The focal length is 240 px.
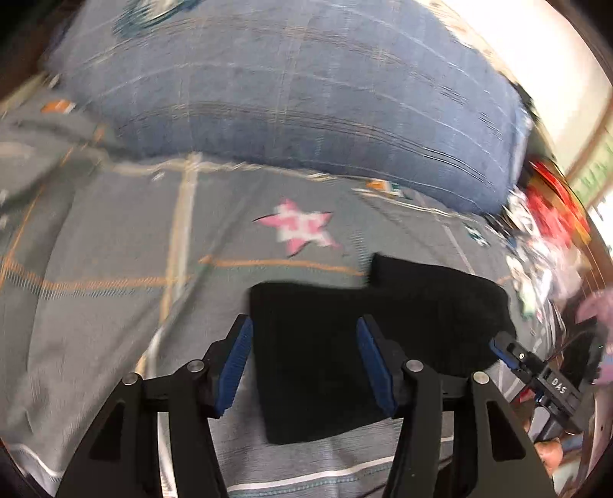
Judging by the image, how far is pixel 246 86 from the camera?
278mm

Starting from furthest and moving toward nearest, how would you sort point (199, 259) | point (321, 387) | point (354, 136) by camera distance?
point (354, 136)
point (199, 259)
point (321, 387)

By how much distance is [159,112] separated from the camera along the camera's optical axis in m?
0.26

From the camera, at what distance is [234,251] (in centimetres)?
23.0

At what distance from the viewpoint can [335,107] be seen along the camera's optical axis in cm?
33.2

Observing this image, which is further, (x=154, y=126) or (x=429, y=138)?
(x=429, y=138)

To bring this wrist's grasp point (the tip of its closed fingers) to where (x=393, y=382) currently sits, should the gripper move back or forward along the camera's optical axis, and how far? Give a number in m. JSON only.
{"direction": "back", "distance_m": 0.063}

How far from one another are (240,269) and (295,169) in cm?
23.6

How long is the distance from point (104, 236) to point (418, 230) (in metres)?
0.44

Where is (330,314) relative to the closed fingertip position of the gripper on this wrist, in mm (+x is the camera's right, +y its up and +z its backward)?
(21, -13, -64)

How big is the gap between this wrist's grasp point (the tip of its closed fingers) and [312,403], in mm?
75

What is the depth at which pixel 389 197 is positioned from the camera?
42.4 centimetres

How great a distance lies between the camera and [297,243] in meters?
0.26

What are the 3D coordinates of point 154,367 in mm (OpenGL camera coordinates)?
(-119, -86, -142)

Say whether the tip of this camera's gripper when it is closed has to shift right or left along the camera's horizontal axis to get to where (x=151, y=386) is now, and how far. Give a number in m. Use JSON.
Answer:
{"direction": "left", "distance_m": 0.055}

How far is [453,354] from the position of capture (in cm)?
20.2

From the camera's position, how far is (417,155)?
422 mm

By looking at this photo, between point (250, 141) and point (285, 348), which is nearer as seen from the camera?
point (285, 348)

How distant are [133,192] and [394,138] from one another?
1.469 feet

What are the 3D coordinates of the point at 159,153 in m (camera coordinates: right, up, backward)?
(-0.244, 0.175, -0.309)

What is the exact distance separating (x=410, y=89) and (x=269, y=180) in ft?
1.07

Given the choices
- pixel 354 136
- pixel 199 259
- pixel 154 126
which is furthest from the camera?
pixel 354 136

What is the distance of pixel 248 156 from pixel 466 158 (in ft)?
1.67

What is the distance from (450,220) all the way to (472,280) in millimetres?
229

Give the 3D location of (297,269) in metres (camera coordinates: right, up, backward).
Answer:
(-0.008, -0.012, -0.238)

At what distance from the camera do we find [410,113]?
0.36 meters

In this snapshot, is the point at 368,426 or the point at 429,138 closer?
the point at 368,426
